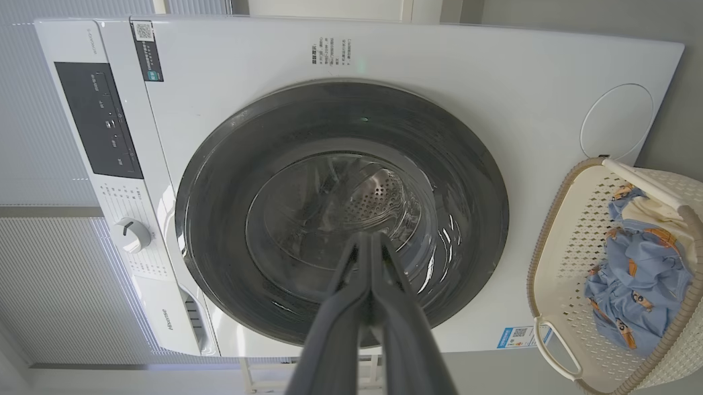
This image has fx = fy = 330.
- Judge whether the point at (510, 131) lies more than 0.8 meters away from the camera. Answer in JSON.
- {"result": false}
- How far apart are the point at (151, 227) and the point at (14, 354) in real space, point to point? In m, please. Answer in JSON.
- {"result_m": 1.960}
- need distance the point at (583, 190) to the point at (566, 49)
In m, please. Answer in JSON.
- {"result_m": 0.197}
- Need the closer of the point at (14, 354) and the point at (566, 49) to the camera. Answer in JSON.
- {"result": "point at (566, 49)"}
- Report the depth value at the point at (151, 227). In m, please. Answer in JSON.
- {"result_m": 0.494}
